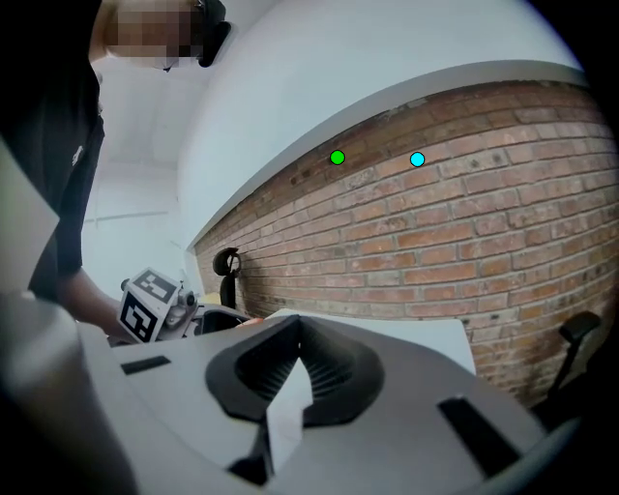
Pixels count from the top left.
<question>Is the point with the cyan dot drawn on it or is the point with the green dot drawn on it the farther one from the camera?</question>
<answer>The point with the green dot drawn on it.</answer>
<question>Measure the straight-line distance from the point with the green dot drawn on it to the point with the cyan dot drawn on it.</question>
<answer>27.2 cm.</answer>
